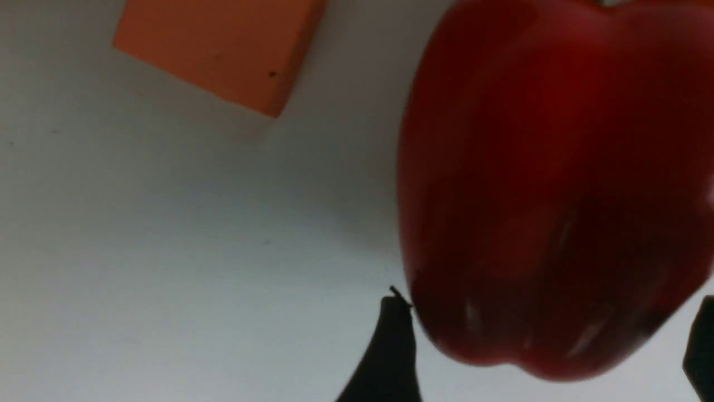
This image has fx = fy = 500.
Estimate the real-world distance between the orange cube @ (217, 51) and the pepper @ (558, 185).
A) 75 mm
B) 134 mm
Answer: A) 75 mm
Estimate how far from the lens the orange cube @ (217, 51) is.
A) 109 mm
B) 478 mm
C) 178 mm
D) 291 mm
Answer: A) 109 mm
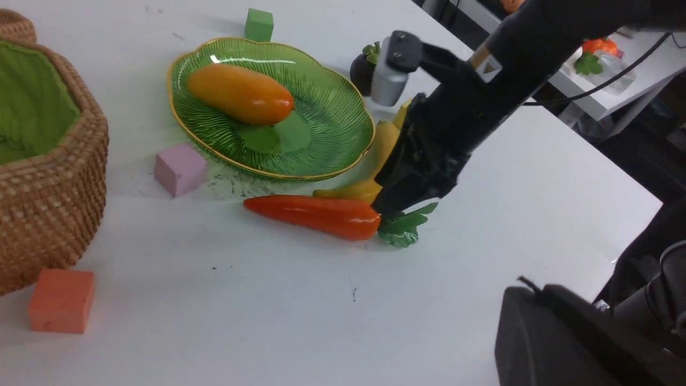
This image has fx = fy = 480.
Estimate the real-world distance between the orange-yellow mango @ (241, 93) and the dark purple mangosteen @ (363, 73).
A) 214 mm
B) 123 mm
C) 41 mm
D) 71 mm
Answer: A) 214 mm
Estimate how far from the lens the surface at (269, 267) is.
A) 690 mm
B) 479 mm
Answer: B) 479 mm
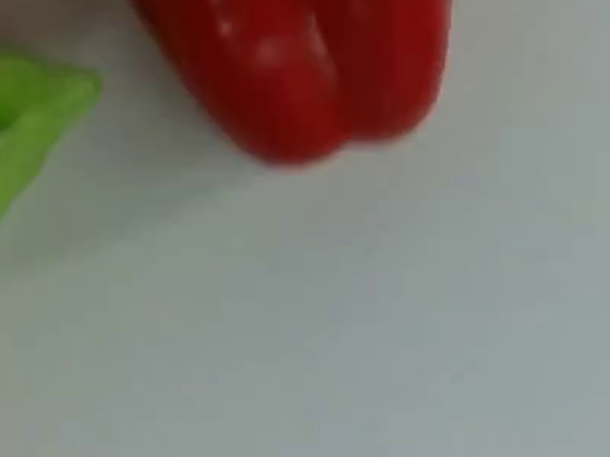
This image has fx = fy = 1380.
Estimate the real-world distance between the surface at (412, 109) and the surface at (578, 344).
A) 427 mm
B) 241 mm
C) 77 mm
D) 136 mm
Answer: C) 77 mm
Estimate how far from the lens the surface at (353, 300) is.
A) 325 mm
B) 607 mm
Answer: A) 325 mm
